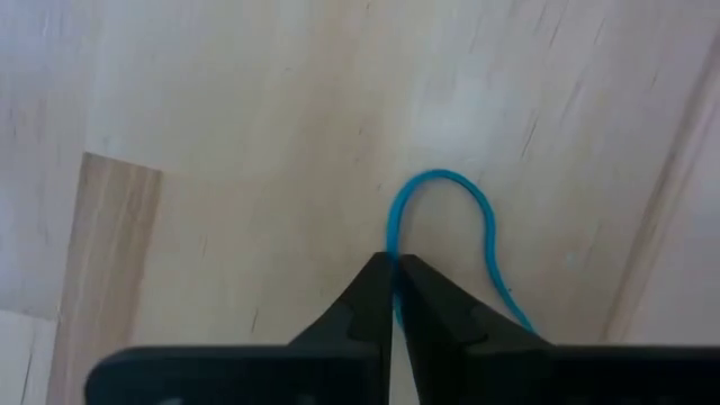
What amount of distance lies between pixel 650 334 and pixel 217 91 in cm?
14.3

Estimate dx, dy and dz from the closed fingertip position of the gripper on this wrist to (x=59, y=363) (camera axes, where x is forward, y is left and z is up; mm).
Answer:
(2, 104, -30)

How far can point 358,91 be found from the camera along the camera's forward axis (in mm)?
93

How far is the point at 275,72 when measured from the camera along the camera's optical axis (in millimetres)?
92

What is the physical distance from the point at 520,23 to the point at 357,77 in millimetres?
43

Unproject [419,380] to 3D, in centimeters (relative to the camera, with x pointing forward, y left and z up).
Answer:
(8.2, -1.3, -4.0)

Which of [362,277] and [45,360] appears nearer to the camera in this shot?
[362,277]

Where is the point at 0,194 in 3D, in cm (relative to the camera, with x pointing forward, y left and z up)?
(9.8, 9.8, 0.3)

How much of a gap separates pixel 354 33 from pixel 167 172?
0.061 meters

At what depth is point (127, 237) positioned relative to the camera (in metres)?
0.101

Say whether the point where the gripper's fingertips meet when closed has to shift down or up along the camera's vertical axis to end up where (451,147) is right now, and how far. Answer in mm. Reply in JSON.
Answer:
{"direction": "up", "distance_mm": 34}

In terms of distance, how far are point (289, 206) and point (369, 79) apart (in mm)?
40

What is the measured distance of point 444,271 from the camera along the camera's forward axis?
10.4cm

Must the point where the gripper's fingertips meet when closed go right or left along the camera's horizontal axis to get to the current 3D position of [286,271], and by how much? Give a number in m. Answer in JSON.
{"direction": "left", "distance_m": 0.032}

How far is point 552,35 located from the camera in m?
0.090

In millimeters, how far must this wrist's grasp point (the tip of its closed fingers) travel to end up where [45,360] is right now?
112

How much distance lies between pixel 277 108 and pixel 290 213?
0.028m

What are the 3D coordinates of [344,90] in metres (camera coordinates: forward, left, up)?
(0.093, 0.005, 0.030)

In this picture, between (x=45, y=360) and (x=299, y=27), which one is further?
(x=45, y=360)

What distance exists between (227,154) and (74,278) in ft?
0.194

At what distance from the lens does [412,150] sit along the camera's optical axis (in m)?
0.097

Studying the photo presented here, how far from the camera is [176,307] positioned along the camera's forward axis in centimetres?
10.7

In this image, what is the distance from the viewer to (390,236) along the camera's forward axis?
0.100 meters

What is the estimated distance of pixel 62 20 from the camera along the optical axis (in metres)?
0.089
